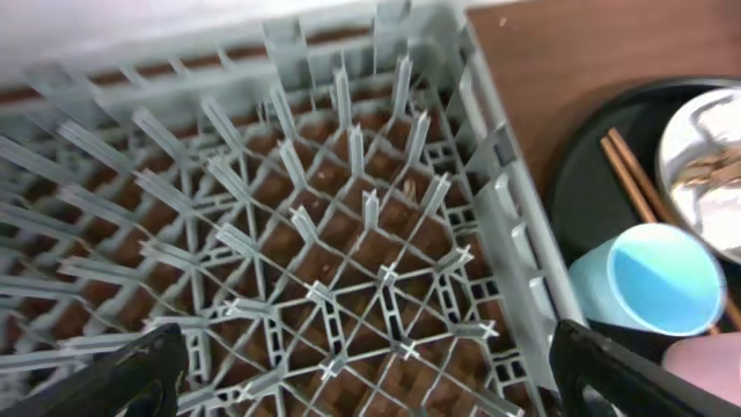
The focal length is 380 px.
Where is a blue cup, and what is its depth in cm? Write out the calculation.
Location: (646, 278)
Opposite edges: (639, 329), (657, 223)
Size in pixels = sqrt((657 - 639)^2 + (329 - 223)^2) = 108 px
Real size ≈ 7.9 cm
Depth = focal length * real size / size in pixels = 380 * 7.9 / 108 = 27.8 cm
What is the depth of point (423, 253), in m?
0.34
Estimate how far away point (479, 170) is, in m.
0.34
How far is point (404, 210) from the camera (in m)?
0.36
